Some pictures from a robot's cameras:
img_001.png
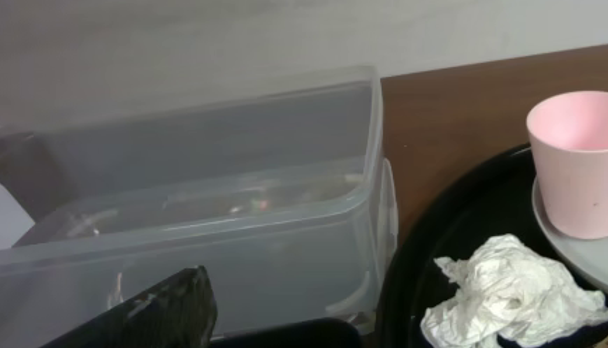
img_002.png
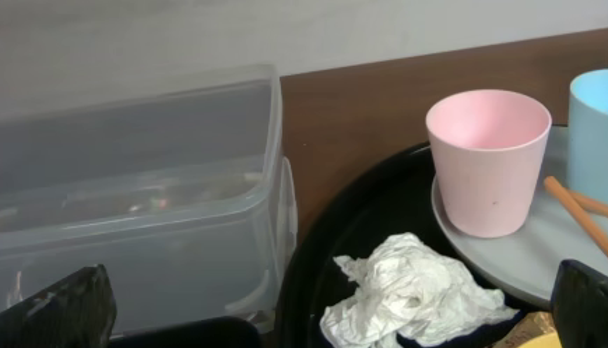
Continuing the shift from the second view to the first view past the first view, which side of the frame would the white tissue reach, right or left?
Right
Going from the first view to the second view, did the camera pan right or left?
Right
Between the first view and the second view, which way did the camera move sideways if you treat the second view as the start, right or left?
Left
